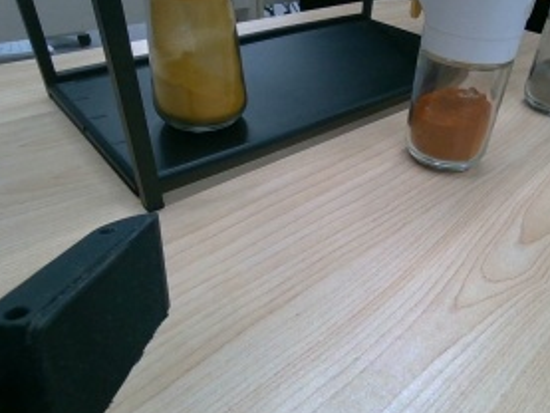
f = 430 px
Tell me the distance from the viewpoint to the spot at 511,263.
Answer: About 22.9 centimeters from the camera.
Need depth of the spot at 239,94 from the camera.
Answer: It's about 31.8 centimeters away.
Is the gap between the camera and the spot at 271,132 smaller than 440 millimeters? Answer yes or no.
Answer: yes
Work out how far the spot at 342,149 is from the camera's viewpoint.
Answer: Depth: 32.9 centimeters.
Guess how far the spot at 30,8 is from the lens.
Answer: Estimated at 34.5 centimeters.
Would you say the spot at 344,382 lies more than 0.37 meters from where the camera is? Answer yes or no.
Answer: no
